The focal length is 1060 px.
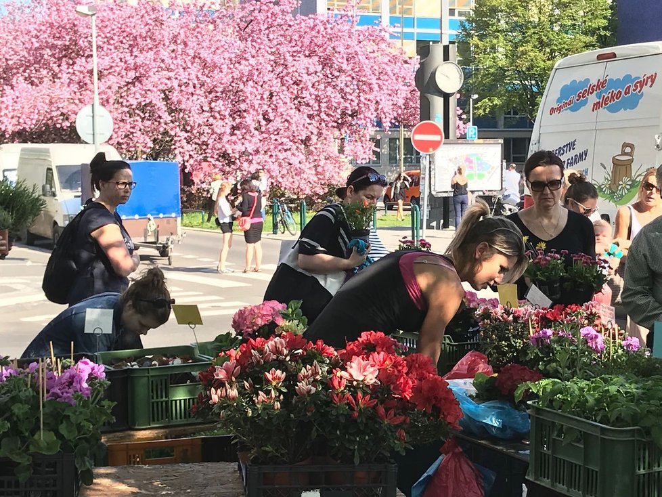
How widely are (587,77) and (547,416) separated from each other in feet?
32.2

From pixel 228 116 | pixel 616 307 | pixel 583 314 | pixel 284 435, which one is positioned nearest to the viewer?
pixel 284 435

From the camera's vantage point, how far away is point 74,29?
35.9 meters

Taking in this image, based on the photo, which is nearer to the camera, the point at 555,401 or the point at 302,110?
the point at 555,401

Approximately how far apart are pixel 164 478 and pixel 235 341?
1110 millimetres

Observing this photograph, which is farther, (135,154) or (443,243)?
(135,154)

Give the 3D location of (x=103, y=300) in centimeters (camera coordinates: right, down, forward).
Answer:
(-110, 25, 512)

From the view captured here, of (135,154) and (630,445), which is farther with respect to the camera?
(135,154)

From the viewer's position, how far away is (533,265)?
5461 mm

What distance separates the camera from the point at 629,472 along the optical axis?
294 centimetres

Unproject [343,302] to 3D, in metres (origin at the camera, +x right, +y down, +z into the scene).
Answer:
(0.05, 0.20, 3.98)

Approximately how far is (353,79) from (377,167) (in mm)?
31181

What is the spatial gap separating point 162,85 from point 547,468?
3206 cm

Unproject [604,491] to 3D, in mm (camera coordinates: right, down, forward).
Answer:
(759, 673, 2936)

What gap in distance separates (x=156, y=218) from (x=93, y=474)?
739 inches

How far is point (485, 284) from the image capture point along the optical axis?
402cm

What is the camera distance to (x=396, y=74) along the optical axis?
39438 mm

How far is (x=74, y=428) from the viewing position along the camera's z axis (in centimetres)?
303

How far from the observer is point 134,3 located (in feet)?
136

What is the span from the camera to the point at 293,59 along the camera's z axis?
36281mm

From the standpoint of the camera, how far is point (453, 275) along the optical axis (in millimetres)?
3844

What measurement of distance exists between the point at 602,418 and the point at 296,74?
33384mm

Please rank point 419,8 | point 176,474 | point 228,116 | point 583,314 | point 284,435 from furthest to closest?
point 419,8
point 228,116
point 583,314
point 176,474
point 284,435
